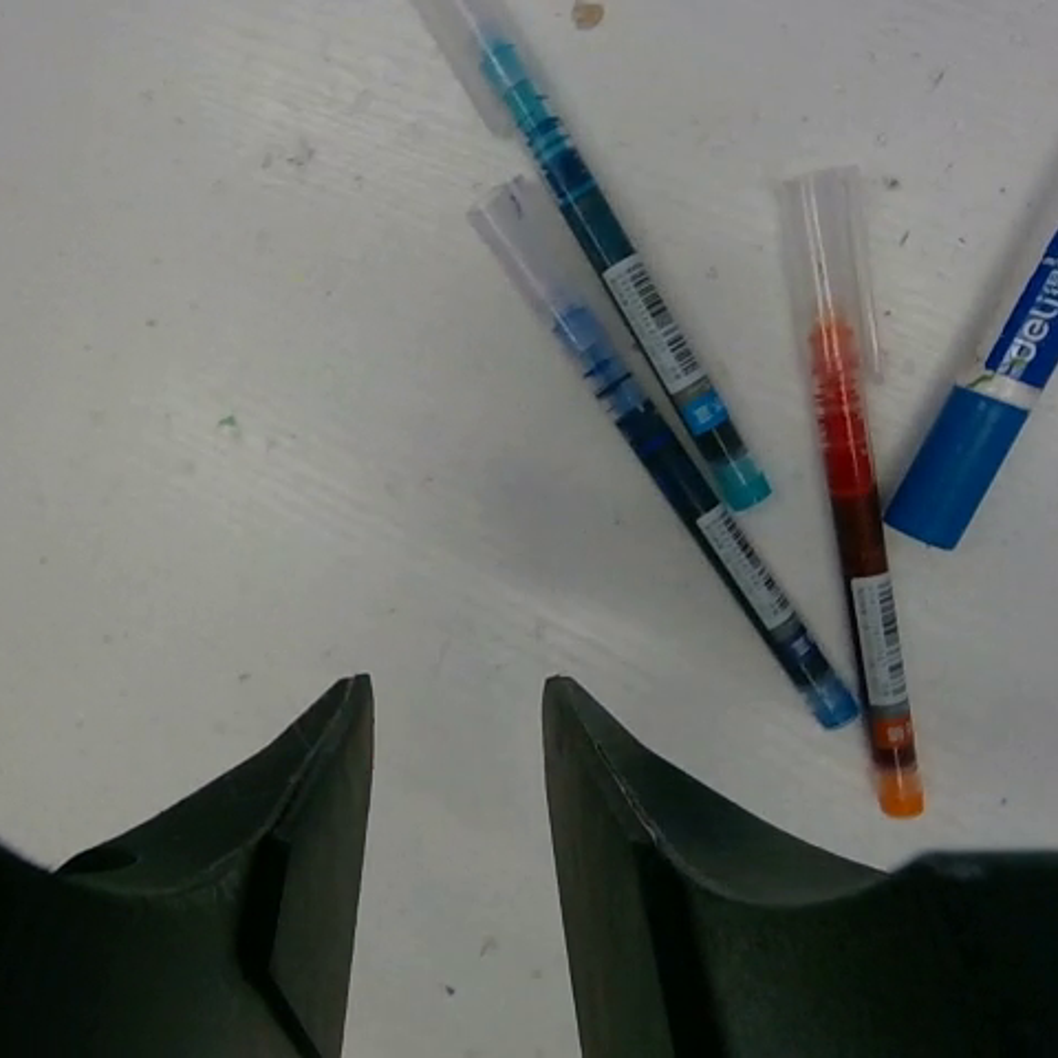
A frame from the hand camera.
* **length estimate for the blue cap near (966, 446):** 1.2 in
* **the blue cap near (966, 446) span across:** 0.6 in
* **3D distance between the blue cap near (966, 446) and the pen near (516, 219):** 4.3 in
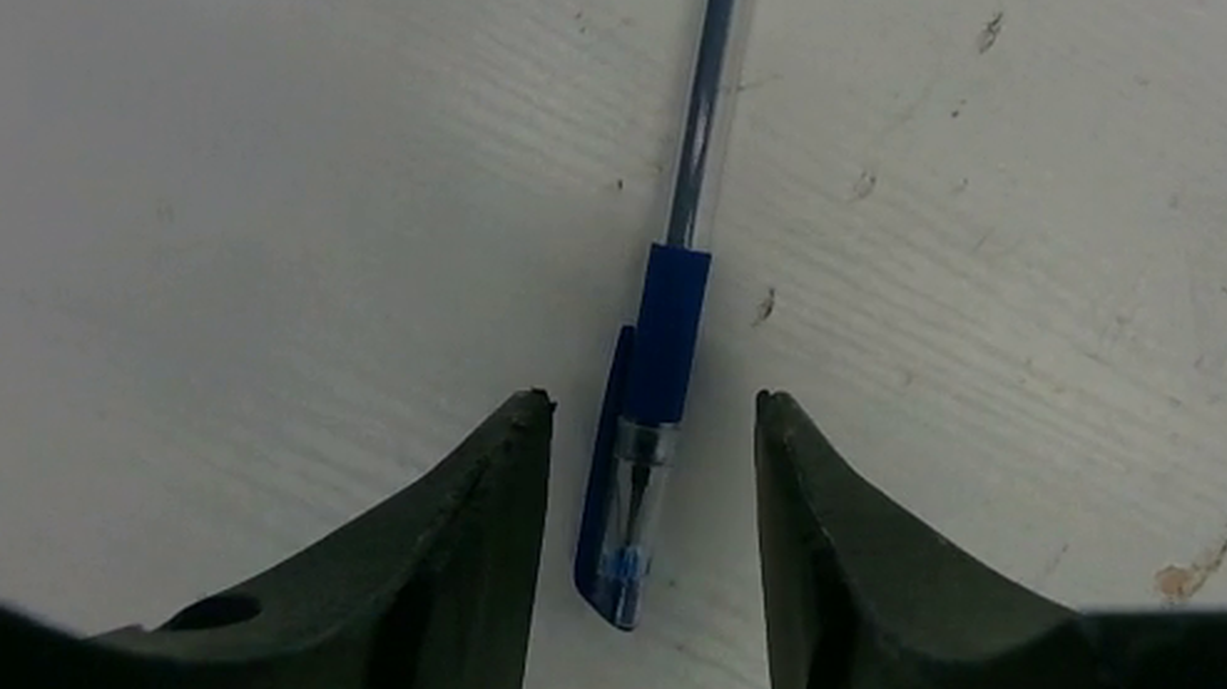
* **length estimate for the blue grip near (680, 274):** 1.1 in
* **the blue grip near (680, 274) span across:** 0.4 in
* **3D distance between the blue-ended pen near (645, 394) and the blue grip near (680, 274):** 0.8 in
